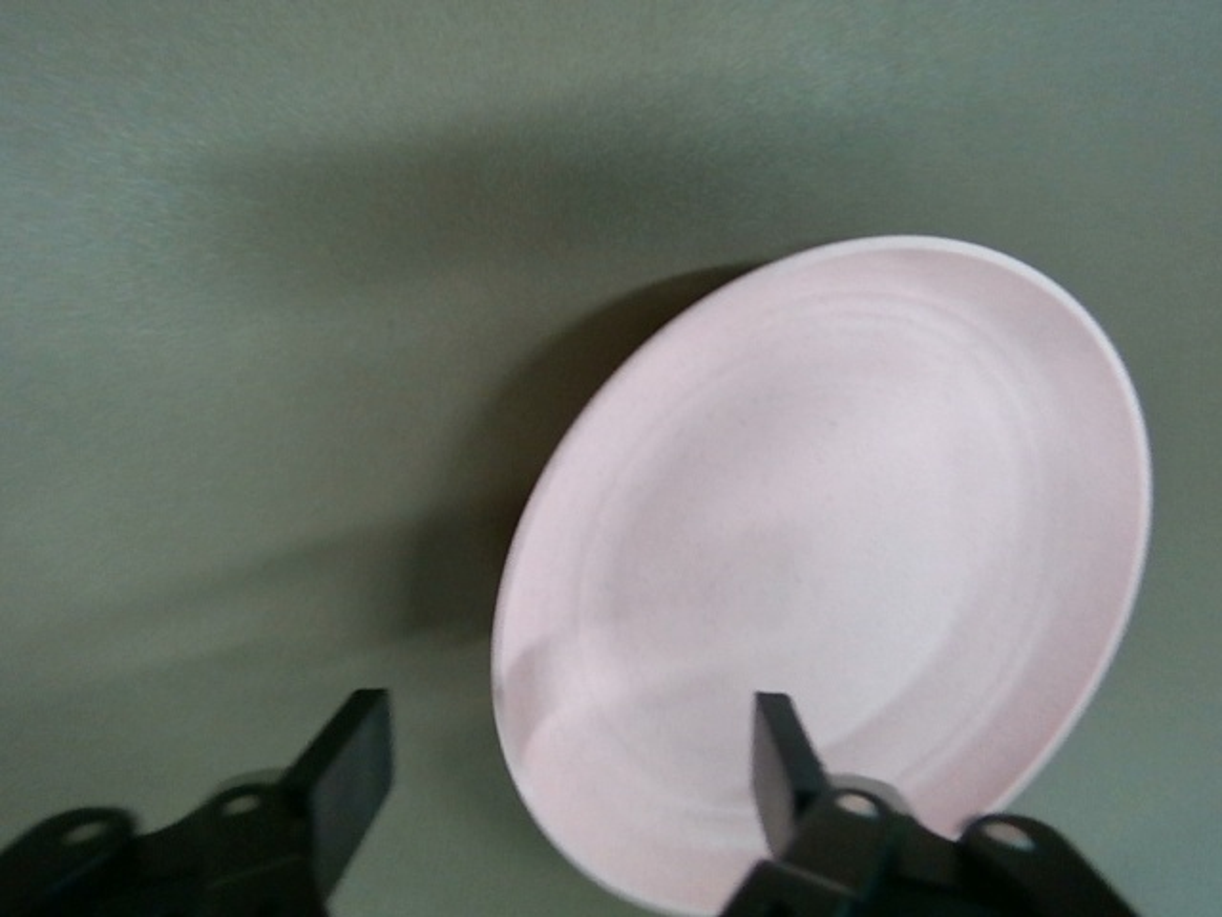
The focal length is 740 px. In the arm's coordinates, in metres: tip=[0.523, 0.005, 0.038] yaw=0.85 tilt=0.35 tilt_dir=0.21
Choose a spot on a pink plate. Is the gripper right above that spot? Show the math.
Pink plate: pixel (860, 491)
Going straight down, the gripper lands at: (545, 678)
Gap right in the picture ≈ 0.097 m
Gap up in the picture ≈ 0.036 m
Picture right, in the arm's axes = (cos(yaw), sin(yaw)) = (cos(0.85), sin(0.85)) = (0.660, 0.751)
Picture up, in the arm's axes = (-sin(yaw), cos(yaw)) = (-0.751, 0.660)
Move = gap right · picture right + gap up · picture up = 0.097 · (0.660, 0.751) + 0.036 · (-0.751, 0.660) = (0.037, 0.097) m
Goal = tip + move = (0.523, 0.005) + (0.037, 0.097) = (0.560, 0.102) m
Length of the move = √(0.037² + 0.097²) = 0.104 m
Lined up (within 0.02 m)? 0.104 ≥ 0.02, so no
